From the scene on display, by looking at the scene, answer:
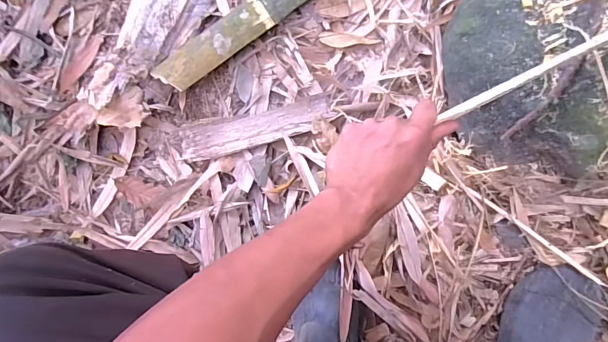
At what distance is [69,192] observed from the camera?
72.9cm

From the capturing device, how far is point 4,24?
2.620 feet

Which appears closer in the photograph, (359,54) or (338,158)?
(338,158)

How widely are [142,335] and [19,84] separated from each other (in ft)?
2.615

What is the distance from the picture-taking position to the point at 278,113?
0.673 m

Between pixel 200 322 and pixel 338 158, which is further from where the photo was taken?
pixel 338 158

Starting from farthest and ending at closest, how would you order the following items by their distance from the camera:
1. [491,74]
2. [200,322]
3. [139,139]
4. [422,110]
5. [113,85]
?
[139,139]
[113,85]
[491,74]
[422,110]
[200,322]

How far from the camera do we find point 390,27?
66.5 centimetres

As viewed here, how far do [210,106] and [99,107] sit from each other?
0.606ft

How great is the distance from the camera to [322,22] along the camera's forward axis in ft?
2.238

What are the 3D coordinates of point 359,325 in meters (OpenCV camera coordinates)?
(0.078, 0.216, 0.531)

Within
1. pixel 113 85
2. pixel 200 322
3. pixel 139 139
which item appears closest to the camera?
pixel 200 322

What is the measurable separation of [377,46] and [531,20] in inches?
11.52

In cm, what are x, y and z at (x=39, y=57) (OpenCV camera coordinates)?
(-54.7, -23.4, 79.7)

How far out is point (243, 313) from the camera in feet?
0.801

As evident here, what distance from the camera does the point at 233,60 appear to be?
0.713 meters

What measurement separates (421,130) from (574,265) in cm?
25.8

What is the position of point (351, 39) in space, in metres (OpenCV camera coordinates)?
(0.084, -0.231, 0.669)

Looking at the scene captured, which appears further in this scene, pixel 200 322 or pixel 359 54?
pixel 359 54

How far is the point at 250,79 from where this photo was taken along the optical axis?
0.695 m

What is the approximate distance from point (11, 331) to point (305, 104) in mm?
499

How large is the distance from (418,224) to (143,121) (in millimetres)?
528

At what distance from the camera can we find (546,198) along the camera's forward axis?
1.469 feet
